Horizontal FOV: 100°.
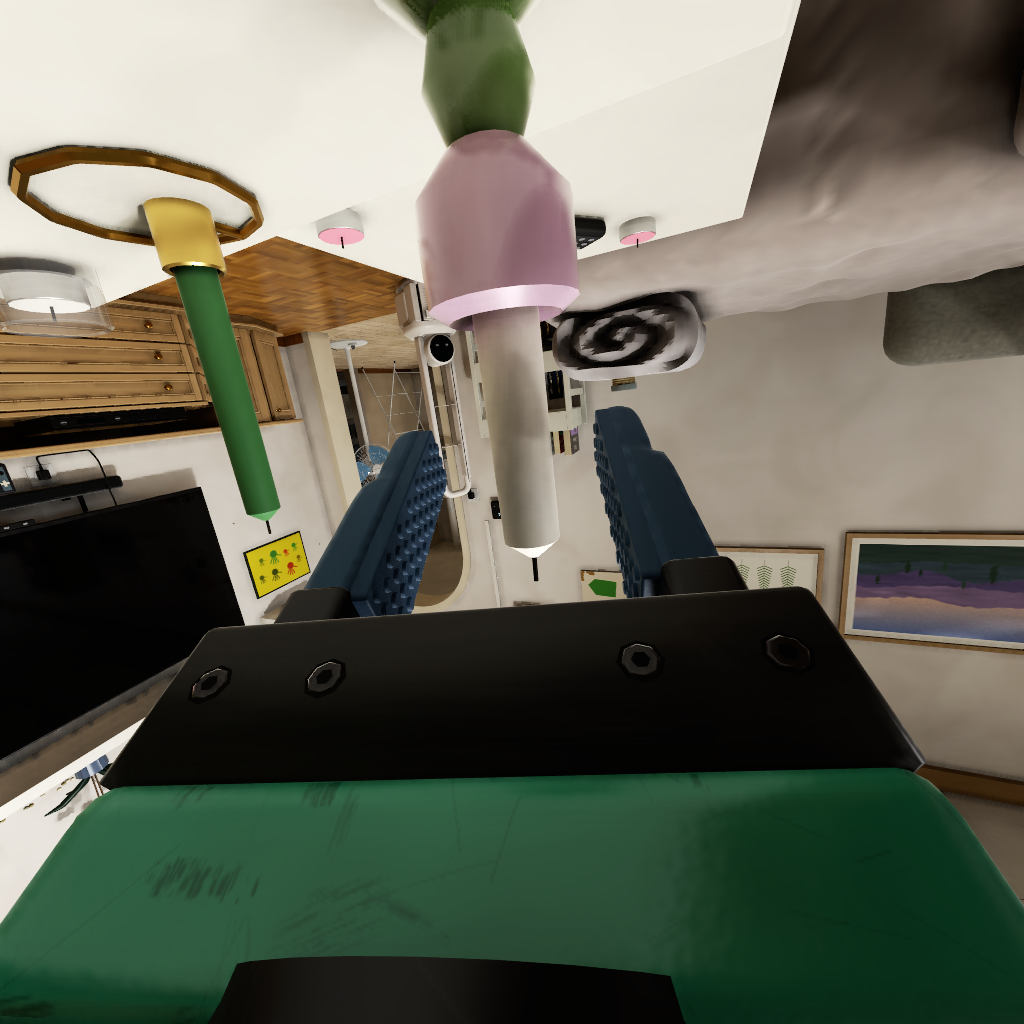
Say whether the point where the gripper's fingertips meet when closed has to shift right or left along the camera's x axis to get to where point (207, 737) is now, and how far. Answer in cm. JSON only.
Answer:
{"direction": "left", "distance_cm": 3.3}

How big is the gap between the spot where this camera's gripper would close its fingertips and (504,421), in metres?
0.010

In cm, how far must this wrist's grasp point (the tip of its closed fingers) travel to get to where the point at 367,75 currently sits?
14.5

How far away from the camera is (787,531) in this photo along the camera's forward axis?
1982 mm

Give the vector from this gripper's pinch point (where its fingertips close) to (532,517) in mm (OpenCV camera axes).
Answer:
(5, 20, 12)

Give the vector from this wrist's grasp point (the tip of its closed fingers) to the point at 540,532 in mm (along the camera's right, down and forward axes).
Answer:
(8, 24, 14)

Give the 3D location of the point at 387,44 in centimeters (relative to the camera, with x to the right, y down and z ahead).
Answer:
(-4.0, -14.9, 13.6)

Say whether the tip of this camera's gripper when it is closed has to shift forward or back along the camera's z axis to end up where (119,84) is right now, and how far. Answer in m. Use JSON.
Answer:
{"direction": "forward", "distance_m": 0.018}

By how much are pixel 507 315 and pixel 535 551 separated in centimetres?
7.0

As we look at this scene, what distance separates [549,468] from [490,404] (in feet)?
0.086

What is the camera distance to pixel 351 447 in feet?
9.967

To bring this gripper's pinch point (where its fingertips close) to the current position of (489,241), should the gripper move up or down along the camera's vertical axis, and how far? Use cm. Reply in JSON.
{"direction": "up", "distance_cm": 4.6}

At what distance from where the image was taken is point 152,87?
0.141m

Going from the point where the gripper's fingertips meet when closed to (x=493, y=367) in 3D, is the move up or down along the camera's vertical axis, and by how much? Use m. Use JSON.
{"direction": "up", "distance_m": 0.023}

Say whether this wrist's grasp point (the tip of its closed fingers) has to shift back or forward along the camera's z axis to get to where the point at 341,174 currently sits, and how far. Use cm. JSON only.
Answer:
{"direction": "forward", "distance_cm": 8.5}

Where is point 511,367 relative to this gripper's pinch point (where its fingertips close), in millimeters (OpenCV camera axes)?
(-1, -23, 0)

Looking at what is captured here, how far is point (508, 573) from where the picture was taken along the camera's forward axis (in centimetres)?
265.1

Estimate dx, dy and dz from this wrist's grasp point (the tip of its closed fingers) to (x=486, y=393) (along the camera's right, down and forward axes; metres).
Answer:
(-0.009, -0.017, 0.007)

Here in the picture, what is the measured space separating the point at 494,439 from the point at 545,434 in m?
0.015

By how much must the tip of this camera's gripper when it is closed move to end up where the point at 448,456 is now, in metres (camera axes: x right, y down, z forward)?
(-0.383, -0.316, 2.446)
